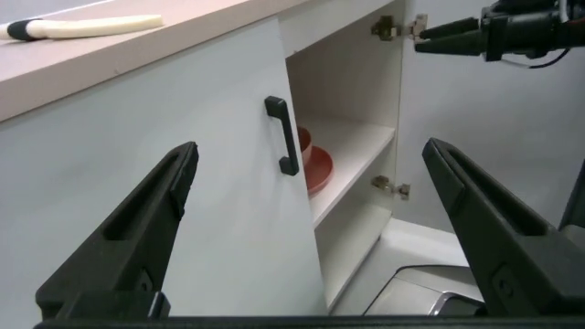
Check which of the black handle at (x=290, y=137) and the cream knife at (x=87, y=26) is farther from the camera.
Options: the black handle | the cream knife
the black handle
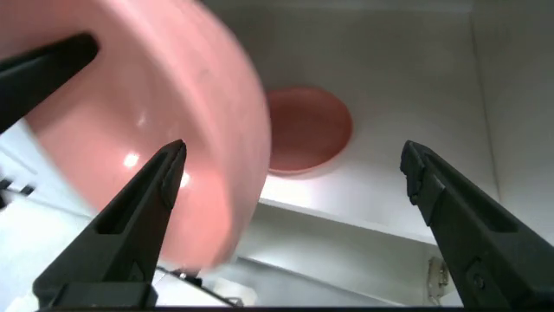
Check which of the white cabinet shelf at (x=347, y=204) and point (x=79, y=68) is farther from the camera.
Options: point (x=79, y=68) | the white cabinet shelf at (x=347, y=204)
the white cabinet shelf at (x=347, y=204)
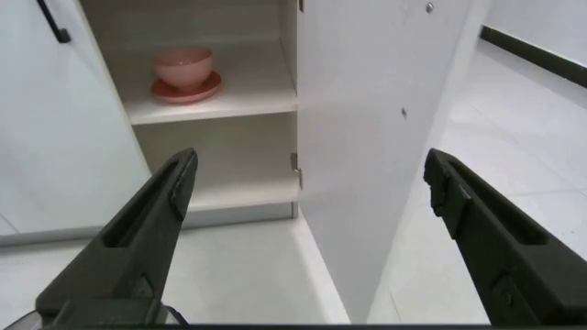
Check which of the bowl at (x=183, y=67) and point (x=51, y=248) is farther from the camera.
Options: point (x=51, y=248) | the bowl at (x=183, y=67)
point (x=51, y=248)
